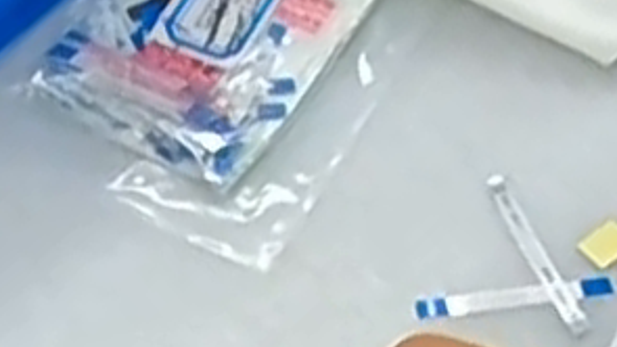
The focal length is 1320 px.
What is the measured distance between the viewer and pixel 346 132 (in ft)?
1.232

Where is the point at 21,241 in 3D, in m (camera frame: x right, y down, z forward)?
(-0.079, 0.019, 0.360)

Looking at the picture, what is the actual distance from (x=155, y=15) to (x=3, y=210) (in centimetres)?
7.7

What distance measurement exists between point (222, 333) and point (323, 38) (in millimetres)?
99

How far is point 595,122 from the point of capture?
14.70 inches

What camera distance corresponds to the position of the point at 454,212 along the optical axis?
0.362 metres

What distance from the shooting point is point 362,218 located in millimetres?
360

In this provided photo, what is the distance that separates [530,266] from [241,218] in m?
0.078

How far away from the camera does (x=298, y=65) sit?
38.6 centimetres

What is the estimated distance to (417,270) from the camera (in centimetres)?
35.1

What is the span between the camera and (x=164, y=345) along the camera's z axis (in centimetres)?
33.9

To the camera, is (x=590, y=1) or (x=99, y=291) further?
(x=590, y=1)

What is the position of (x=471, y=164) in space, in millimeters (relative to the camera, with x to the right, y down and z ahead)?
(45, -3, 369)

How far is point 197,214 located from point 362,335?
0.057 m

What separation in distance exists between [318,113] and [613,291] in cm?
9.5

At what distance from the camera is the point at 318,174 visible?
14.48 inches

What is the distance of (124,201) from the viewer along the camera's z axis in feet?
1.194

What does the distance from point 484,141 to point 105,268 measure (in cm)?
11.1

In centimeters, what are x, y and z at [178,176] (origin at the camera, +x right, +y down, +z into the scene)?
(-3.6, 0.1, 36.7)
